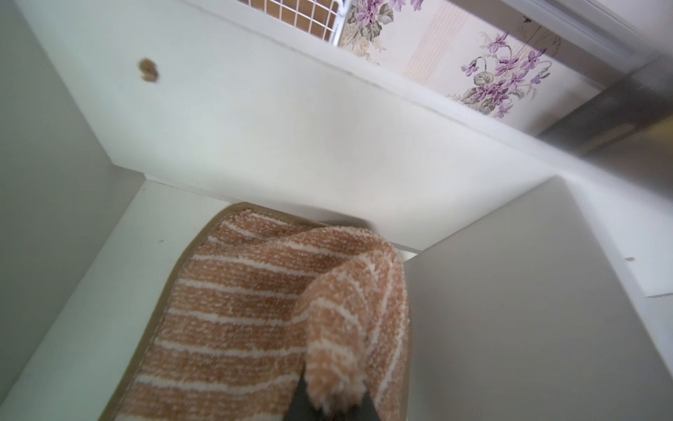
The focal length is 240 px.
**Which has the larger depth value, the spot at pixel (534, 49) or the spot at pixel (598, 230)? Return JSON.**
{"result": "spot at pixel (534, 49)"}

**Which has the larger depth value, the spot at pixel (237, 81) or the spot at pixel (284, 153)? Return JSON.**
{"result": "spot at pixel (284, 153)"}

**What's the camera depth reading for the spot at pixel (350, 144)? In m, please. Return JSON.**
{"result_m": 0.091}

**Say the depth of the spot at pixel (315, 112). In m, please. Return JSON.**
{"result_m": 0.084}

